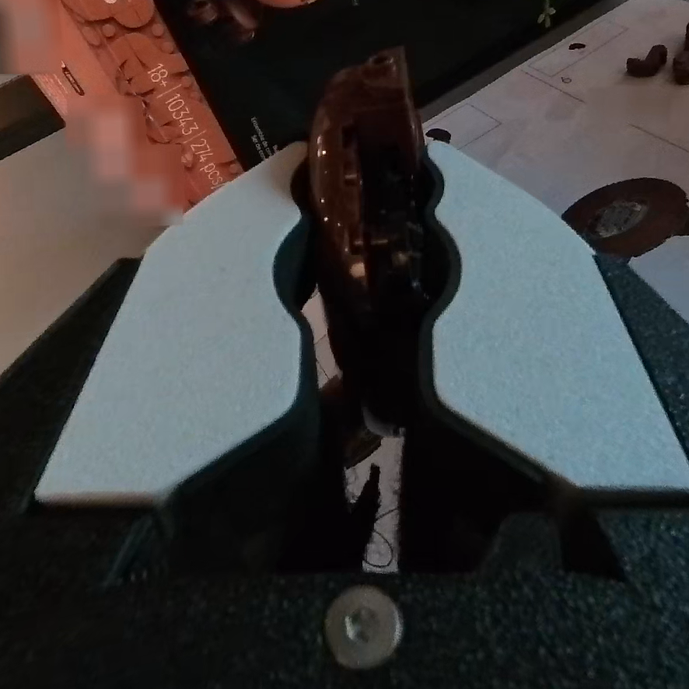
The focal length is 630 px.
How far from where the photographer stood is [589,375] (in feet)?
0.254

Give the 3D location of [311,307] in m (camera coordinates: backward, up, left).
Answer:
(-0.247, 0.018, 0.012)

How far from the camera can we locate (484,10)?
0.281 meters

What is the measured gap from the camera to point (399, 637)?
57 mm

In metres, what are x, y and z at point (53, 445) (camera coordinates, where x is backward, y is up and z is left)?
(-0.075, -0.009, 0.032)

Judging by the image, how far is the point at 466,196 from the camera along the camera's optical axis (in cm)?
10.3

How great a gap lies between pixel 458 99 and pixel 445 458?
0.885ft

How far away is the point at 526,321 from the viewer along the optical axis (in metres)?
0.084

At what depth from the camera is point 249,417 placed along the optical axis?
7.6 centimetres

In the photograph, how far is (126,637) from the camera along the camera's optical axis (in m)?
0.057

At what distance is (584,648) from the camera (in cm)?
5.5

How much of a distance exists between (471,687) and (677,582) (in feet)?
0.073

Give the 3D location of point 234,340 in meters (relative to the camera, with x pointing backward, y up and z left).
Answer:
(-0.083, 0.002, 0.014)

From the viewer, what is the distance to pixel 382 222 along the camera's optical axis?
10.8cm
